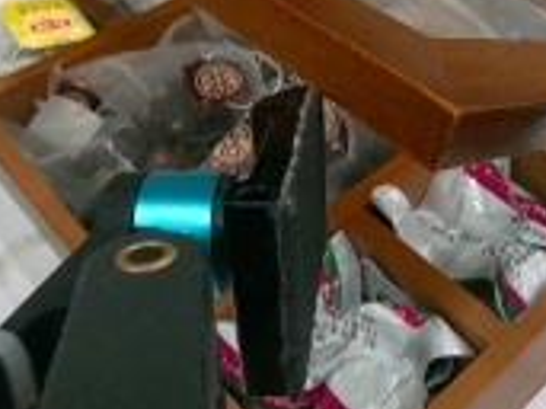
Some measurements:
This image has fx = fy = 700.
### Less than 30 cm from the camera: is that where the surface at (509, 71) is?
Yep

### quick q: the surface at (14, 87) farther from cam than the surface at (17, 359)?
Yep

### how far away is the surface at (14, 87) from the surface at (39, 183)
The segment joining the surface at (39, 183) and the surface at (14, 87) has a length of 5.4 cm.

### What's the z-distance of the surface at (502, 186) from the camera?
The surface at (502, 186) is at a depth of 20.2 cm.

